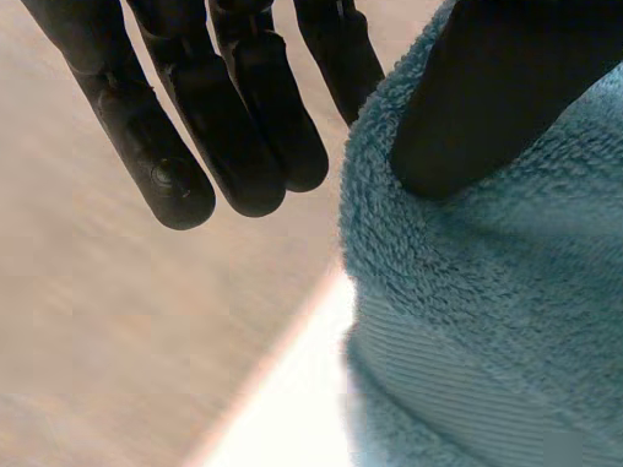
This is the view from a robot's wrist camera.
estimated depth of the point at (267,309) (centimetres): 55.4
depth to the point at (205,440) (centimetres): 53.9
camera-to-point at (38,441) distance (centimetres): 49.2
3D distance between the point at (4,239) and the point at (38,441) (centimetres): 21.0
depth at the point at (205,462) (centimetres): 50.7
